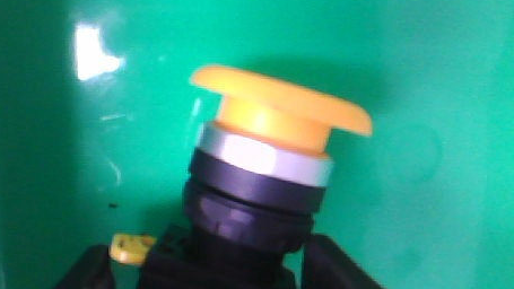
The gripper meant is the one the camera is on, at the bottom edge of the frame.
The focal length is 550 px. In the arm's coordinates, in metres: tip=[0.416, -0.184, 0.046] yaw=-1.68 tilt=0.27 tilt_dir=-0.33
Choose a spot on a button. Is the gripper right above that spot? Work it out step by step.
Button: pixel (280, 106)
Where the gripper would land: (214, 284)
Gap right in the image ≈ 0.012 m
Gap up in the image ≈ 0.039 m
Image right, in the arm's axes = (cos(yaw), sin(yaw)) = (cos(-1.68), sin(-1.68)) = (-0.109, -0.994)
Image up, in the arm's axes = (-sin(yaw), cos(yaw)) = (0.994, -0.109)
Move = gap right × image right + gap up × image up = 0.012 × (-0.109, -0.994) + 0.039 × (0.994, -0.109) = (0.037, -0.016) m
Target = tip + move = (0.416, -0.184) + (0.037, -0.016) = (0.453, -0.200) m
Length of the move = √(0.037² + (-0.016)²) = 0.040 m
Lined up (within 0.02 m)? 0.040 ≥ 0.02, so no
